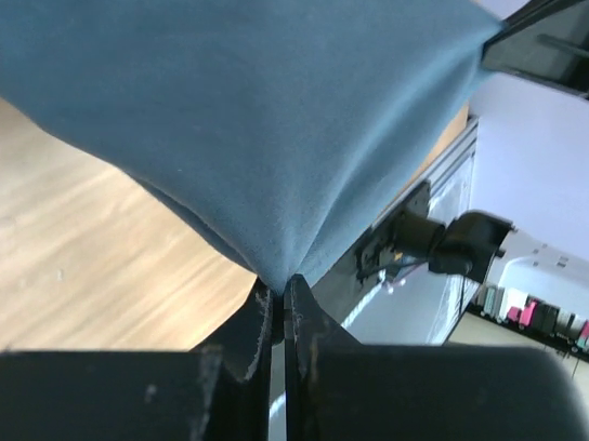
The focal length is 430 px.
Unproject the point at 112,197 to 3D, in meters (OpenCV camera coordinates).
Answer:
(-0.116, -0.015, 0.268)

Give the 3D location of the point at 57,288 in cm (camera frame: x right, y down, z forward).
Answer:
(-14.5, 4.1, 25.7)

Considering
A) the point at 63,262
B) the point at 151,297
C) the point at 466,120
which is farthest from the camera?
the point at 466,120

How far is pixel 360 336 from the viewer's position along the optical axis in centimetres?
64.2

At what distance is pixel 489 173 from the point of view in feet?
2.708

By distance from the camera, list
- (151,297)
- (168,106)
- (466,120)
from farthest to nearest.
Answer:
(466,120)
(151,297)
(168,106)

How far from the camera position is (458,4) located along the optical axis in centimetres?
23.8

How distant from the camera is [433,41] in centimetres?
22.0

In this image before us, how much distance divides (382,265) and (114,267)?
407 mm

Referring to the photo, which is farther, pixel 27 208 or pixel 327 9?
pixel 27 208

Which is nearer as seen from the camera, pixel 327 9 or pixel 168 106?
pixel 168 106

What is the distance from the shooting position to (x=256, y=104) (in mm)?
173

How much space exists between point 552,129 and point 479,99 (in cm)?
13.0

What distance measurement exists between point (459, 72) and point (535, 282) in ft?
1.165

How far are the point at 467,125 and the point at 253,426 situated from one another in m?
0.790

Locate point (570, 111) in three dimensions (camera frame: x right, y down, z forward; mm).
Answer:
(443, -175, 682)

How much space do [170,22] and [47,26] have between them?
5.5 cm

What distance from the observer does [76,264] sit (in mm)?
262

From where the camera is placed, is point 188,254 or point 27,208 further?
point 188,254

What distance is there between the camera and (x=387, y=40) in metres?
0.212

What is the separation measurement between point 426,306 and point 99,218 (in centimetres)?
74.2

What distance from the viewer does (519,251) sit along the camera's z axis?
1.665 feet

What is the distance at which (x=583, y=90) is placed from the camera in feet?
0.867
